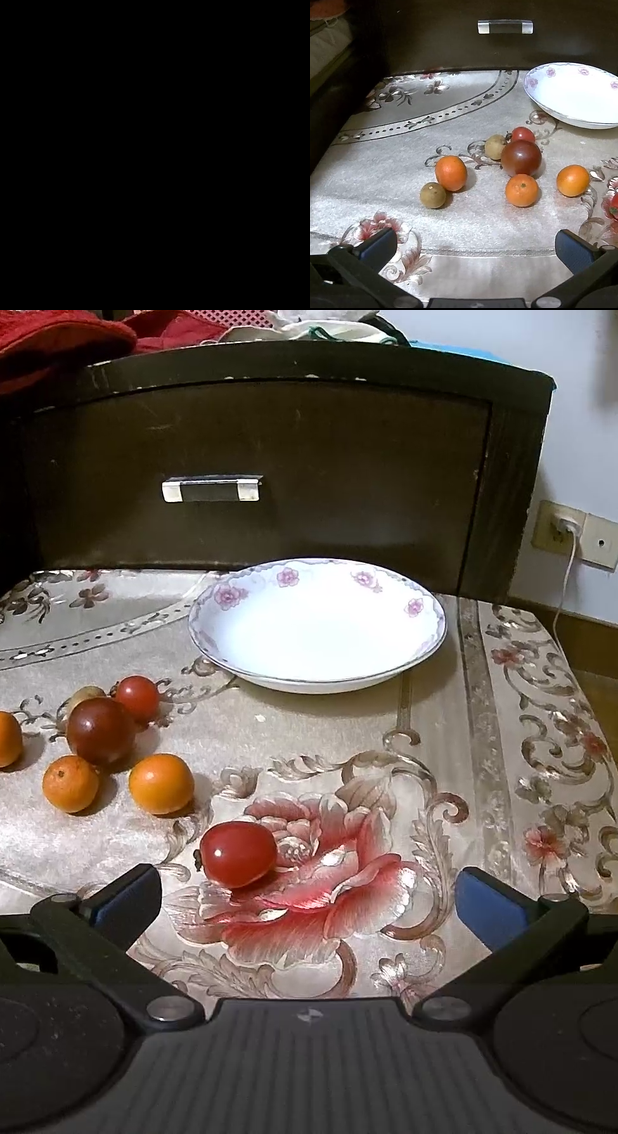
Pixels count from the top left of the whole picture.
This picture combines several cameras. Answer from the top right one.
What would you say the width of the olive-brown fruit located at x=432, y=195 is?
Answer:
around 25 mm
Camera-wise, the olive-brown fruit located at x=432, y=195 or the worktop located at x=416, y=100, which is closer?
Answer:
the olive-brown fruit
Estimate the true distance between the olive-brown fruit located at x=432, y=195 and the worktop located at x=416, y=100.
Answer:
around 213 mm
